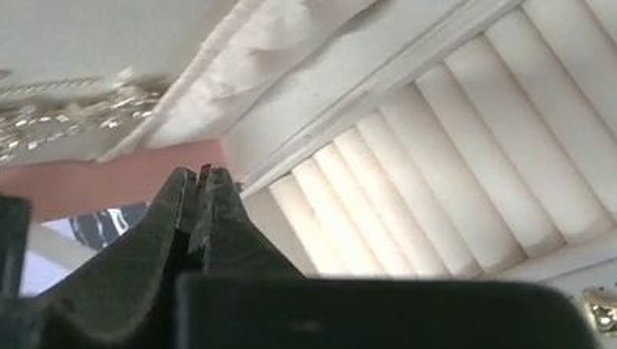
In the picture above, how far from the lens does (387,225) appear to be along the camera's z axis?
0.228 m

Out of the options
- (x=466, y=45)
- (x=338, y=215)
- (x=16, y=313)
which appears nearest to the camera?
(x=16, y=313)

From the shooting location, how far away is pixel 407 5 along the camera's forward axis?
0.180 m

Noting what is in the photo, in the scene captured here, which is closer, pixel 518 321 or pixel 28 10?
pixel 518 321

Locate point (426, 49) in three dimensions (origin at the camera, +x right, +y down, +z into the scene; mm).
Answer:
(32, -35, 187)

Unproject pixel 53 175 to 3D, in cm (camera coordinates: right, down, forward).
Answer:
(-8.4, 0.0, 21.6)

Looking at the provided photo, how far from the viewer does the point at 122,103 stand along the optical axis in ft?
0.633

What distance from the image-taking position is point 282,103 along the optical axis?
0.227 metres

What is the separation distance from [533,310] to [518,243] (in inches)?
6.59

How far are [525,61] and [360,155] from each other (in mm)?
67

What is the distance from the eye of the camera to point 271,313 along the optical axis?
3.4cm

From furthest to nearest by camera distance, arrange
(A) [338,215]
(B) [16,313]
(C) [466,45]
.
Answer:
(A) [338,215] → (C) [466,45] → (B) [16,313]

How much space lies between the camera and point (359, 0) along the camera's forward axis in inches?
6.83

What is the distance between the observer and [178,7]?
0.155 m

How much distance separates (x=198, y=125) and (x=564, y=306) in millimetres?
204

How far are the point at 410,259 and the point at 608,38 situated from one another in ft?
0.315

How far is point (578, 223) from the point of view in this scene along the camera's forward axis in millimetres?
181

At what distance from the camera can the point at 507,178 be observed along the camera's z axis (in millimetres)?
191

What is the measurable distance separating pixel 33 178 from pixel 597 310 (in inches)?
6.54

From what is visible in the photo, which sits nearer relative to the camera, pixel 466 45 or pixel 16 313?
pixel 16 313

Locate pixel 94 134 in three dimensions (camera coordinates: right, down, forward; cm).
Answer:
(-6.7, -1.2, 20.6)

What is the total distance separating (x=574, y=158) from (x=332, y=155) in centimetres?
8.2
